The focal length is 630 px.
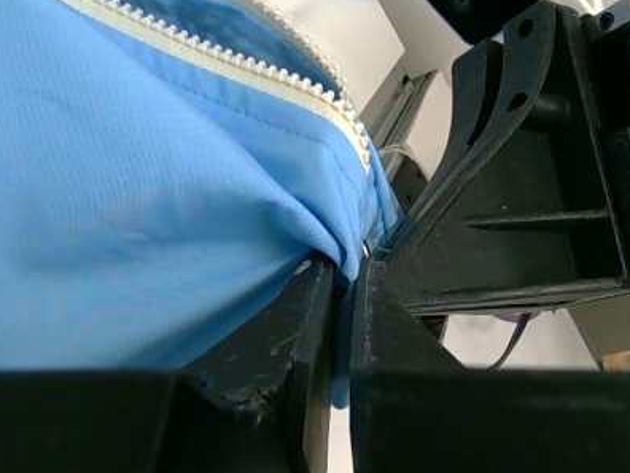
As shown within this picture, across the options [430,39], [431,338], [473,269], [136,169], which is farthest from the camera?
[430,39]

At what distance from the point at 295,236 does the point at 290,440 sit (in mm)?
69

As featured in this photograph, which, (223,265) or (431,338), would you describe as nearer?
(431,338)

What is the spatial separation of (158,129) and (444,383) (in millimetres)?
115

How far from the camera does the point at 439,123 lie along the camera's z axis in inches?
24.02

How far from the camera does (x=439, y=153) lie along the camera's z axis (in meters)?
0.579

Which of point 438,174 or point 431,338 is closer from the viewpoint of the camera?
point 431,338

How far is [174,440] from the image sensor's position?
0.040 meters

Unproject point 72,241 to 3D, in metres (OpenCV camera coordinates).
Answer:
(-0.052, 0.001, 0.140)

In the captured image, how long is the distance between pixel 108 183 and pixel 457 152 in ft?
0.373

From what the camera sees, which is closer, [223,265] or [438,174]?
[223,265]

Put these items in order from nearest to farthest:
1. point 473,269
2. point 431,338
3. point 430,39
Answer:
point 431,338
point 473,269
point 430,39

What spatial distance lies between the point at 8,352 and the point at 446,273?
10.6 centimetres

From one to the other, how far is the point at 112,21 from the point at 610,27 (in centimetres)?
15.8

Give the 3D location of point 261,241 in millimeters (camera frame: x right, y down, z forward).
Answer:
(-11, 1, 138)

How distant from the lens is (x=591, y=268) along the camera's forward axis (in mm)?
191

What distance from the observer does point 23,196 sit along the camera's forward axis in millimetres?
139

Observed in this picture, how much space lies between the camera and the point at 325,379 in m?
0.104

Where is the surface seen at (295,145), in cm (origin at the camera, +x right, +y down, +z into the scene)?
(-0.4, -2.1, 14.3)

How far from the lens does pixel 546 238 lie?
192 mm

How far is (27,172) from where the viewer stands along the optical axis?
138 mm

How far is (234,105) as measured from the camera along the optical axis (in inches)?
5.76

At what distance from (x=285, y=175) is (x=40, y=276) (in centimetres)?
5.6
